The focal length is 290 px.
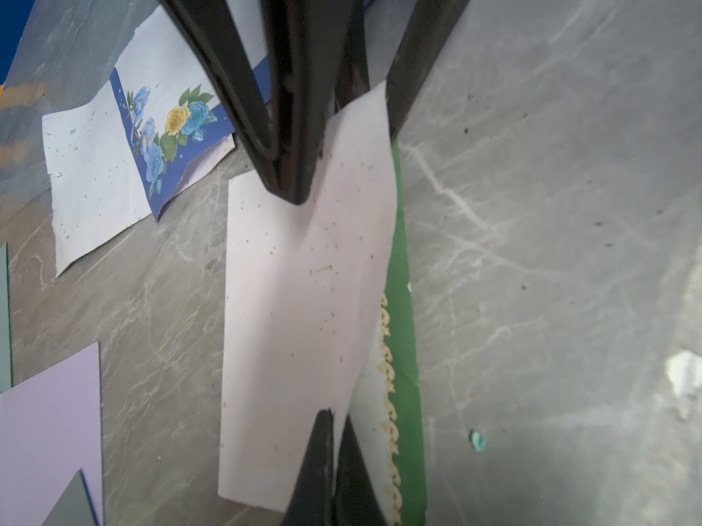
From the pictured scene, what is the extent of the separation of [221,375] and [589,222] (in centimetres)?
13.4

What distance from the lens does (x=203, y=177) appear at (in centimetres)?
14.4

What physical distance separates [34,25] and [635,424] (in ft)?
1.804

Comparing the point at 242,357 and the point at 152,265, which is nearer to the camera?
the point at 242,357

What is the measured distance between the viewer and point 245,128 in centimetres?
8.6

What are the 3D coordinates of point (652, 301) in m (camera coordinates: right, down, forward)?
(0.071, 0.009, 0.075)

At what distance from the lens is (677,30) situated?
8.1 centimetres

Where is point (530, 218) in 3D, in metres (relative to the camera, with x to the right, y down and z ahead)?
(0.051, -0.012, 0.087)

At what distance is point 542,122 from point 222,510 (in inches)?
6.47

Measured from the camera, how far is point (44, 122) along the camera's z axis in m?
0.235

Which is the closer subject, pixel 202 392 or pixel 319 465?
pixel 319 465

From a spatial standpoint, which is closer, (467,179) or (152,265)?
(467,179)

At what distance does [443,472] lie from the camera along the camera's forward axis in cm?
8.5

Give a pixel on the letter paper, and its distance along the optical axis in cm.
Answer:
[305, 296], 10.8 cm

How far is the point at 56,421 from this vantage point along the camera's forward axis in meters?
0.157

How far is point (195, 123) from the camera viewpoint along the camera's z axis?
15.2cm

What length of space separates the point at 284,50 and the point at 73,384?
201 mm

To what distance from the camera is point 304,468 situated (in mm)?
71

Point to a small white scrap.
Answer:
(688, 374)
